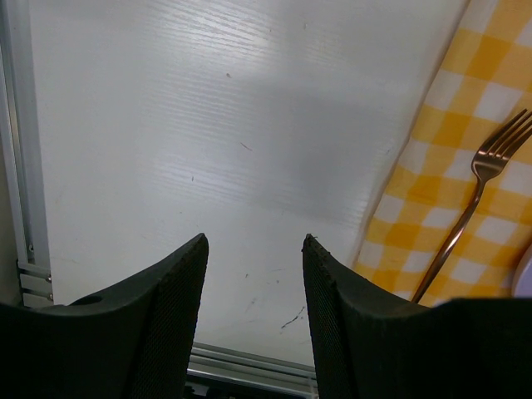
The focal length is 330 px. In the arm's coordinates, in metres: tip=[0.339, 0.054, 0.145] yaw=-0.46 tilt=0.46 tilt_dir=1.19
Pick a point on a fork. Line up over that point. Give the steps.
Fork: pixel (474, 200)
Going straight down, the gripper lands at: (266, 156)
Gap right in the image: about 0.175 m
Gap up in the image: about -0.034 m
Image right, in the arm's axes = (cos(yaw), sin(yaw)) = (cos(-0.46), sin(-0.46)) = (0.896, -0.444)
Image up, in the arm's axes = (-sin(yaw), cos(yaw)) = (0.444, 0.896)
Move = gap right * image right + gap up * image up = 0.175 * (0.896, -0.444) + (-0.034) * (0.444, 0.896) = (0.142, -0.108) m
New position = tip + move = (0.339, 0.054) + (0.142, -0.108) = (0.481, -0.054) m
Length of the move = sqrt(0.142^2 + (-0.108)^2) = 0.178 m
Lined up before moving (within 0.02 m)? 0.178 >= 0.02, so no
